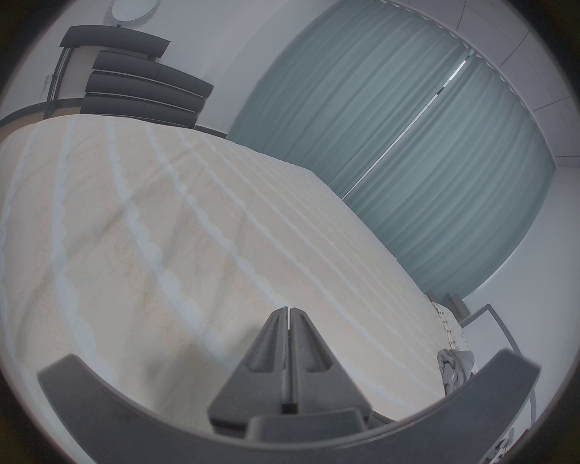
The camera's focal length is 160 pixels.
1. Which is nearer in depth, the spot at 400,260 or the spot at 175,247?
The spot at 175,247
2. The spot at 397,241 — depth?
1215 mm
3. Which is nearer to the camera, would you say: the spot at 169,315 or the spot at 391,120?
The spot at 169,315
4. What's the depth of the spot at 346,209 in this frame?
917 mm
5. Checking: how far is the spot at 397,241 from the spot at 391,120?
1054 mm
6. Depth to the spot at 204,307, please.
111 mm
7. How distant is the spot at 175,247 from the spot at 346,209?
923 mm
